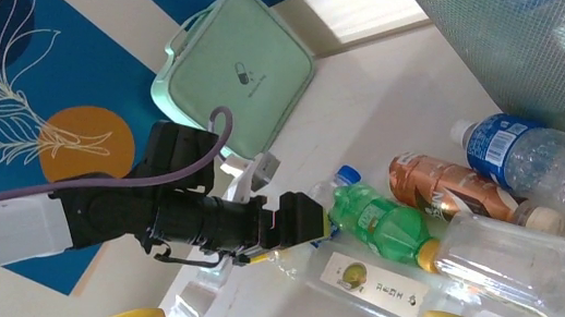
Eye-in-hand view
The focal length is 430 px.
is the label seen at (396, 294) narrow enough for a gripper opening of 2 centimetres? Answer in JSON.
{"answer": false}
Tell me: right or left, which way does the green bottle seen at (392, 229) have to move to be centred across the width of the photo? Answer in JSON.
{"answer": "left"}
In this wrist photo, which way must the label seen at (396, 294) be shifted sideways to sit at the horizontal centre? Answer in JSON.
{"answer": "left"}
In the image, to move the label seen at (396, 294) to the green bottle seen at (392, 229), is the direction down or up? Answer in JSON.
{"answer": "up"}
